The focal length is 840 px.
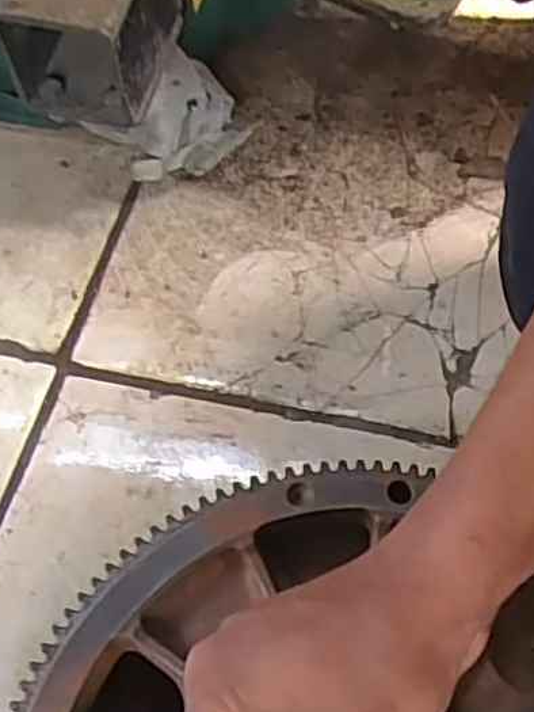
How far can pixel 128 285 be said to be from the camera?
0.551m

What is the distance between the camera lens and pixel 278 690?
253 mm

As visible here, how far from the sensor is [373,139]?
0.603m

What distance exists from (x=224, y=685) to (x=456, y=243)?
0.369m

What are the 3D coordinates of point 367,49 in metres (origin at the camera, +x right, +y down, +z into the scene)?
(0.076, -0.225, 0.642)

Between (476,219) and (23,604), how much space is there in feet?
1.198

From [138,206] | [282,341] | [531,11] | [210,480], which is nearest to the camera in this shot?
[210,480]

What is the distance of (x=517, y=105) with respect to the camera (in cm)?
61.1

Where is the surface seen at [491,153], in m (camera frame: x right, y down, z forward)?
(0.156, -0.139, 0.586)

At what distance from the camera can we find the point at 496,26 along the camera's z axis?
66.0cm

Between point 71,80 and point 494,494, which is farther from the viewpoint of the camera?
point 71,80

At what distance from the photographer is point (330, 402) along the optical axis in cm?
50.1

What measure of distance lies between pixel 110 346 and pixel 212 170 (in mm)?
146

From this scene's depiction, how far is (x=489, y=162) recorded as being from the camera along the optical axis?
0.583 metres

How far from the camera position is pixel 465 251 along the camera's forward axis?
55.2cm

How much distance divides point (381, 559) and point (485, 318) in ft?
0.934

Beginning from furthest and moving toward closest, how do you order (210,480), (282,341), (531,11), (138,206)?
1. (531,11)
2. (138,206)
3. (282,341)
4. (210,480)

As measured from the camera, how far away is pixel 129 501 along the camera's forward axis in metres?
0.474

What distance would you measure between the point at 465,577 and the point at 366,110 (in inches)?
17.12

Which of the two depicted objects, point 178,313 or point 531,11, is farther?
point 531,11

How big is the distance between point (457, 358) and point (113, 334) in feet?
0.692

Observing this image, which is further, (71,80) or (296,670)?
(71,80)

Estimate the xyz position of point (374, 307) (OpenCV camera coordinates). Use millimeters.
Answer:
(69, -30, 532)
